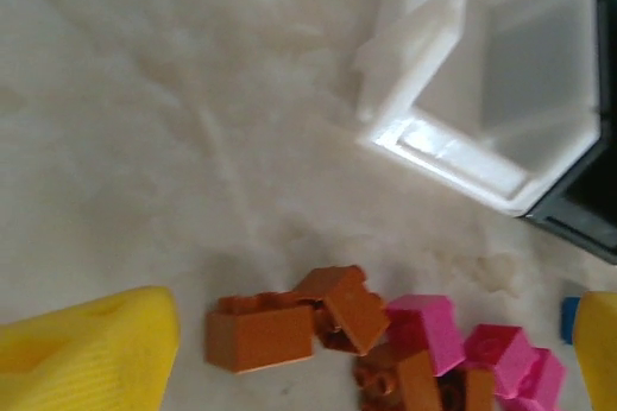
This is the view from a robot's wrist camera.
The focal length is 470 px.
Which is at a greater distance from the camera, the orange-brown lego seen at (265, 329) or the orange-brown brick seen at (397, 381)?
Answer:
The orange-brown brick.
From the orange-brown brick seen at (397, 381), how far is the orange-brown lego seen at (265, 329) (centimetres)? A rough figure will do.
Answer:
Around 7 cm.
Before the grasp: does the orange-brown lego seen at (265, 329) fit within a 5 cm grip aperture? True or false?
Answer:
True.
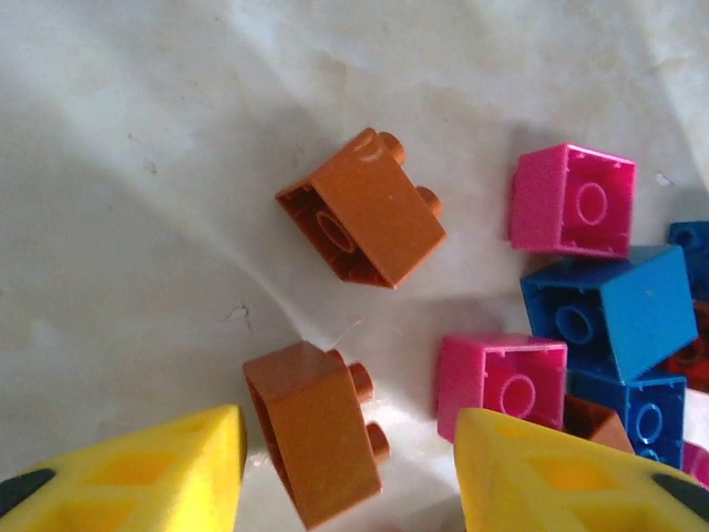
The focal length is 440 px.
Which is at a greater distance from the camera, the blue lego seen at (622, 313) or the orange lego seen at (370, 222)?
Answer:
The blue lego.
From the pink brick seen at (572, 191), how far is the orange lego seen at (370, 222) (centimetres)? A rough figure will do.
Answer:
Around 8 cm.
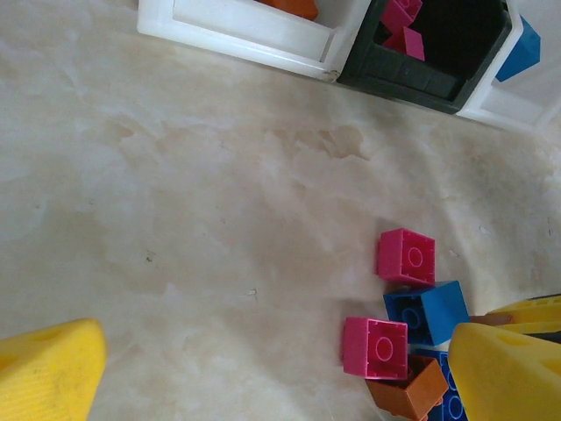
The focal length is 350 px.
From the blue brick seen at (431, 311), how far is the pink lego seen at (374, 344) (centimetres)? A rough figure will do.
Answer:
Around 4 cm.
